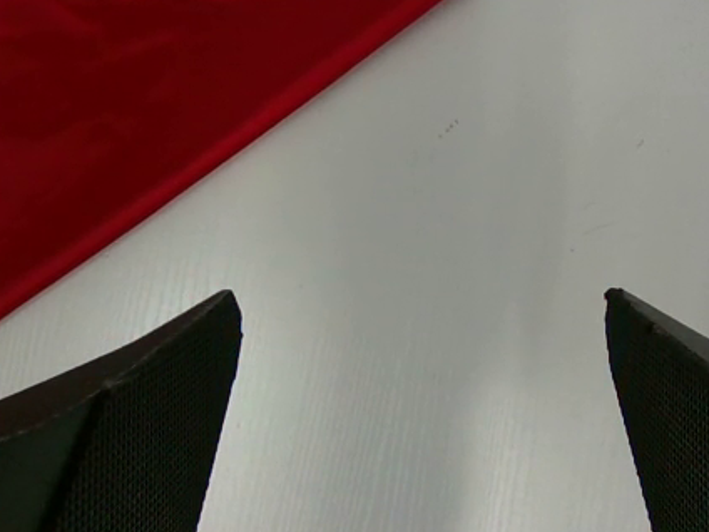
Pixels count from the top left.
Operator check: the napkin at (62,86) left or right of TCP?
left
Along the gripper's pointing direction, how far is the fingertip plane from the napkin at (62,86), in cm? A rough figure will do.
21 centimetres
